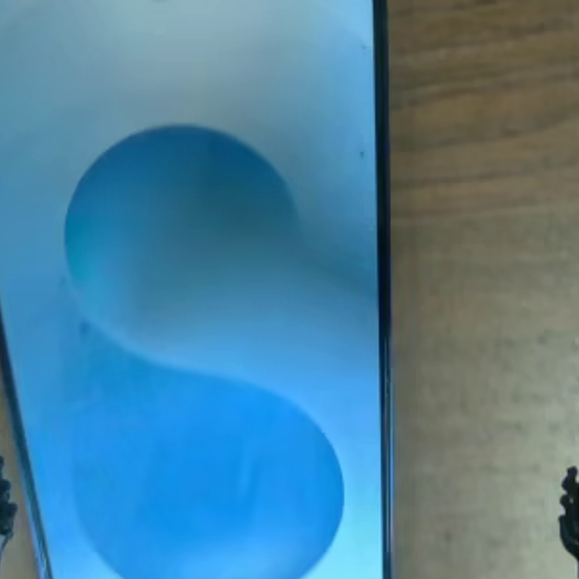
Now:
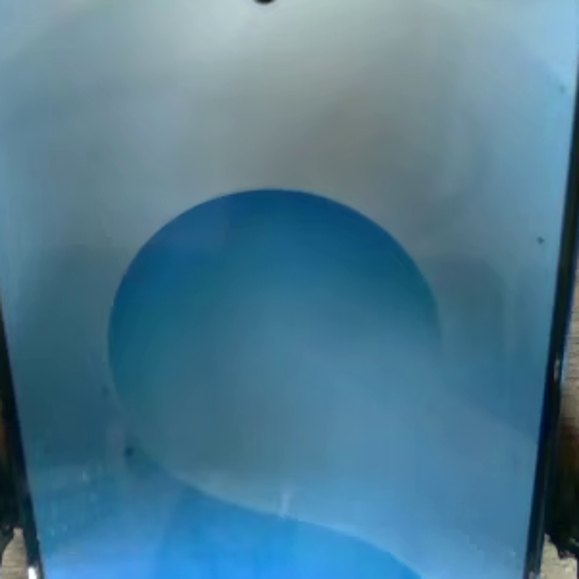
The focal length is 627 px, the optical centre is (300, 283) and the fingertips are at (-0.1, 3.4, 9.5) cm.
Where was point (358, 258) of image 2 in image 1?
[239, 174]
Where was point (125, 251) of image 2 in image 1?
[77, 175]
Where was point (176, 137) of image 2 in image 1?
[108, 92]
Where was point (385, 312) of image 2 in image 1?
[262, 212]
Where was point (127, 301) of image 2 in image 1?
[76, 215]
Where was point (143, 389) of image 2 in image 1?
[90, 279]
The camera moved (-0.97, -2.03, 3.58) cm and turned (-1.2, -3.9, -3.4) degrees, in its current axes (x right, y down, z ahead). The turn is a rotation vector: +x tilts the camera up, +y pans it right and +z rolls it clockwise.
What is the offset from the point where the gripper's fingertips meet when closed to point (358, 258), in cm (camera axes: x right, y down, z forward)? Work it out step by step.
In image 1: (239, 174)
Lens distortion: small
With the camera's turn undone = (239, 174) rotated by (1.2, 3.9, 3.4) degrees = (289, 159)
Disparity in y = 159 - 258 = -99 px
Pixels from centre = 159 - 283 = -124 px
Depth = (focal length · move down - pixels from centre · move ahead) / disparity = (627 · (-2.03) - (-124) · 3.58) / (-99) = (-1272.81 - (-443.92)) / (-99) = -828.89 / (-99) = 8.4 cm
Right of the camera = (x - centre x) · depth / focal length = (358 - 300) · 8.4 / 627 = 0.8 cm
Down from the camera = (y - centre y) · depth / focal length = (258 - 283) · 8.4 / 627 = -0.3 cm
From the fingertips = (right, down, depth) - fingertips = (0.8, -0.3, 8.4) - (-0.1, 3.4, 9.5) = (0.9, -3.7, -1.1) cm
Would the fingertips close on that exact spot? no
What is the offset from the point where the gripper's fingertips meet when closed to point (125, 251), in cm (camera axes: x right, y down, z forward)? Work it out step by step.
In image 1: (77, 175)
Lens distortion: small
With the camera's turn undone = (77, 175) rotated by (1.2, 3.9, 3.4) degrees = (130, 152)
Disparity in y = 152 - 251 = -99 px
Pixels from centre = 152 - 283 = -131 px
Depth = (focal length · move down - pixels from centre · move ahead) / disparity = (627 · (-2.03) - (-131) · 3.58) / (-99) = (-1272.81 - (-468.98)) / (-99) = -803.83 / (-99) = 8.1 cm
Right of the camera = (x - centre x) · depth / focal length = (125 - 300) · 8.1 / 627 = -2.3 cm
Down from the camera = (y - centre y) · depth / focal length = (251 - 283) · 8.1 / 627 = -0.4 cm
From the fingertips = (right, down, depth) - fingertips = (-2.3, -0.4, 8.1) - (-0.1, 3.4, 9.5) = (-2.2, -3.8, -1.4) cm
Would the fingertips close on that exact spot? no
